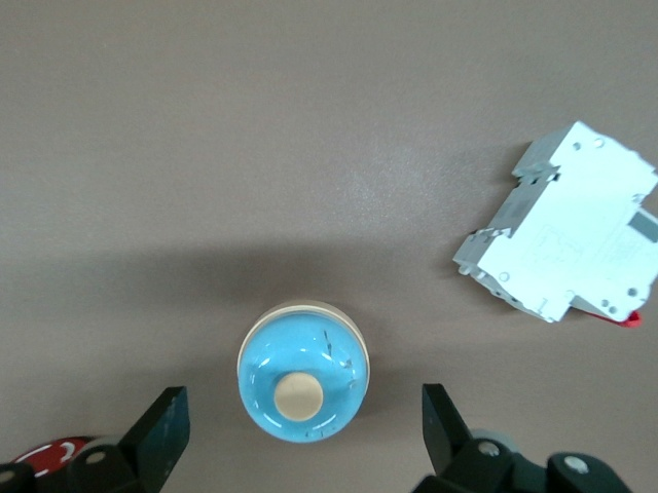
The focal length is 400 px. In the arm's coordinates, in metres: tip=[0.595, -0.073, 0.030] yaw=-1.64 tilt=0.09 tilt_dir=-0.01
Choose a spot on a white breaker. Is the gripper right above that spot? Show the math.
White breaker: pixel (570, 240)
Spot straight below the gripper: (305, 392)
Error right in the picture ≈ 0.111 m
Error up in the picture ≈ 0.062 m
Picture right, in the arm's axes = (cos(yaw), sin(yaw)) = (cos(-1.64), sin(-1.64)) = (-0.069, -0.998)
Picture up, in the arm's axes = (-sin(yaw), cos(yaw)) = (0.998, -0.069)
Move = error right · picture right + error up · picture up = 0.111 · (-0.069, -0.998) + 0.062 · (0.998, -0.069) = (0.054, -0.115) m
Target = tip + move = (0.595, -0.073) + (0.054, -0.115) = (0.649, -0.188) m
Distance to move = √(0.054² + (-0.115)²) = 0.127 m
Lined up (within 0.02 m)? 0.127 ≥ 0.02, so no
